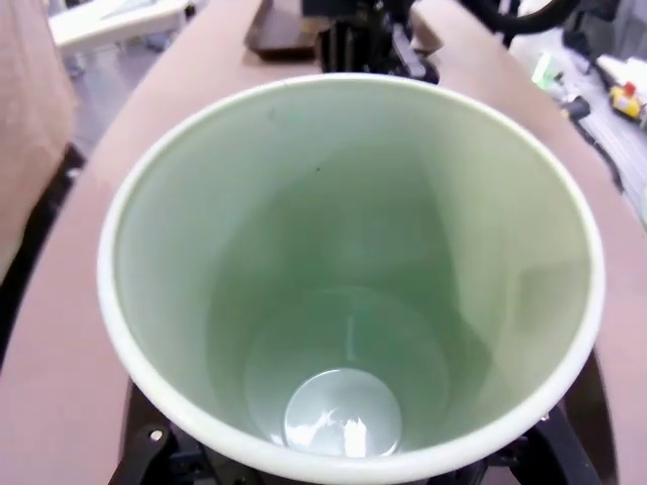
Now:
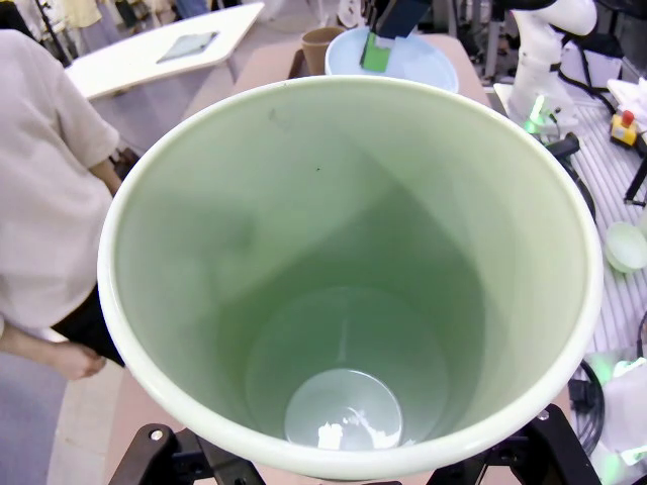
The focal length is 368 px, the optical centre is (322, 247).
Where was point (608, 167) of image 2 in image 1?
[617, 136]
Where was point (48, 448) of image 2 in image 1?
out of view
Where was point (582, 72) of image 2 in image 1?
hidden
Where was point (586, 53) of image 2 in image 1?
hidden
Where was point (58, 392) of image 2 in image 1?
out of view
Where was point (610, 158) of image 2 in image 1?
[616, 128]
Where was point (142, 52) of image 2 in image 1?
[87, 14]
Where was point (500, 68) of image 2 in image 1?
hidden
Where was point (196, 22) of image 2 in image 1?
out of view
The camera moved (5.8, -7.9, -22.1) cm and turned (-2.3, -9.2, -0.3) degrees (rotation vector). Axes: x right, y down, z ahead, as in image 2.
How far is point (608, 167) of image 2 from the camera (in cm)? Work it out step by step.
Same point in image 1: (617, 136)
Lens distortion: too large to triangulate
Depth: about 73.4 cm
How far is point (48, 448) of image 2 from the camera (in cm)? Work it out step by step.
Same point in image 1: out of view, so can't triangulate
Depth: about 117.6 cm
